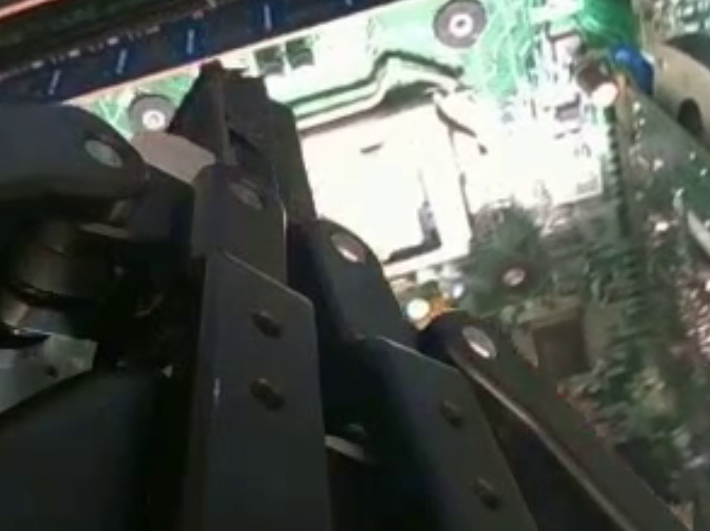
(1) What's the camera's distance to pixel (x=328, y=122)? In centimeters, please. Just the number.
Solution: 22.9
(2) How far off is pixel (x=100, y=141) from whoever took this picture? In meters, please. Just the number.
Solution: 0.109
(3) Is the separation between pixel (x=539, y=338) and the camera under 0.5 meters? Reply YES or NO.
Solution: YES
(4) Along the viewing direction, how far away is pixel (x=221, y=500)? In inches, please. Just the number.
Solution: 2.7
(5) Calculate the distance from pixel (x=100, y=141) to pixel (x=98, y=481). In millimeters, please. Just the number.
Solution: 48
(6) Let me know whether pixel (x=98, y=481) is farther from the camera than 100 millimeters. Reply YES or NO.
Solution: NO
